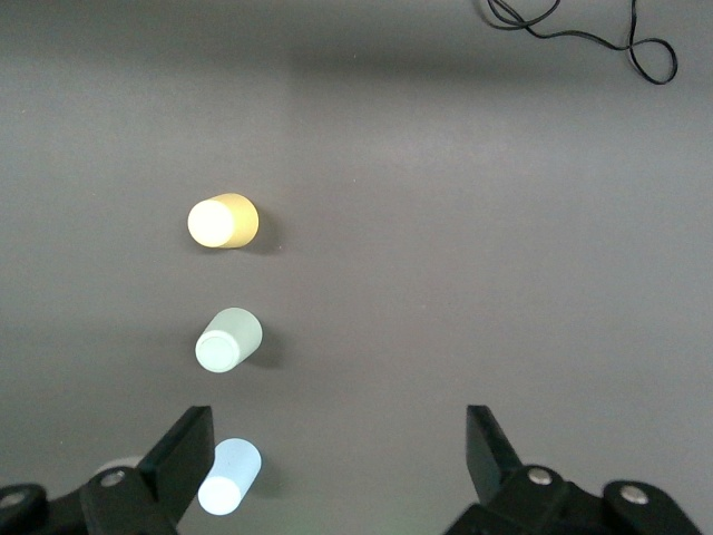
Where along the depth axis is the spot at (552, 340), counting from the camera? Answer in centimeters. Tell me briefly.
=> Close to 63 cm.
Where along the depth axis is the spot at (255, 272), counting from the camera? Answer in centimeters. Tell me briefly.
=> Close to 61 cm.
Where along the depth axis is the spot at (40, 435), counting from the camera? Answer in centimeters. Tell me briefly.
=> Close to 65 cm.
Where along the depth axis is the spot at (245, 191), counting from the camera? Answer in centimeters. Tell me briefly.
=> Close to 60 cm.
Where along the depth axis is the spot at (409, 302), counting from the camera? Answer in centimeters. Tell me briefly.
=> Close to 62 cm.
